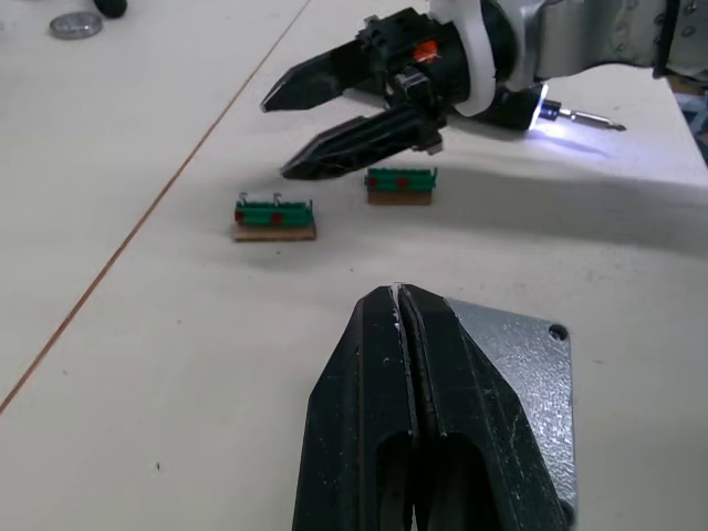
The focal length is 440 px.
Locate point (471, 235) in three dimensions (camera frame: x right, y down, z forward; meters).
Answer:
(0.076, -0.019, 0.283)

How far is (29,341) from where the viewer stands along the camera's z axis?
0.735 feet

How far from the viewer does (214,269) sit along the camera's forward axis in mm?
258

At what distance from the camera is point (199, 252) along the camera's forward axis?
26.6 centimetres

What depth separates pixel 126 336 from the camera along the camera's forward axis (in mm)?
228

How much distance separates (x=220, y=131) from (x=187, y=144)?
0.029 meters

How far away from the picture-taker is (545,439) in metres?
0.152

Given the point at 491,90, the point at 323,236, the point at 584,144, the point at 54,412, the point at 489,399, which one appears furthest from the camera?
the point at 584,144

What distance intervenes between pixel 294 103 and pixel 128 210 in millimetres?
131

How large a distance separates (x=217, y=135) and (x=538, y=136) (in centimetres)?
25.9

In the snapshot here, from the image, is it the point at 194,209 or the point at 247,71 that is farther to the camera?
the point at 247,71

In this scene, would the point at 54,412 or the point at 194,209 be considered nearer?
the point at 54,412

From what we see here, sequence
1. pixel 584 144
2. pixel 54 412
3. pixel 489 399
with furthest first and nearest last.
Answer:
pixel 584 144 → pixel 54 412 → pixel 489 399

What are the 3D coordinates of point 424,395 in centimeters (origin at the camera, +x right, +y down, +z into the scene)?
(1.0, 1.9, 6.4)

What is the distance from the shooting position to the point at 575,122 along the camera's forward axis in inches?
14.61

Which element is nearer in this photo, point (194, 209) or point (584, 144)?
point (194, 209)

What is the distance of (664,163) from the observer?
1.126 ft

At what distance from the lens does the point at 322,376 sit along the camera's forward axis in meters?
0.071

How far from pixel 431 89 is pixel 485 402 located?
0.654 ft

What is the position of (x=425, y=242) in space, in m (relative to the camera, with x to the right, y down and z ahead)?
(0.044, -0.013, 0.277)

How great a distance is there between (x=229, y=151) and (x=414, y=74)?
0.164 meters

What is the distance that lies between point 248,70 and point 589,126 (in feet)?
1.021

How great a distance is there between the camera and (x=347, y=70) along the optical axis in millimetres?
269
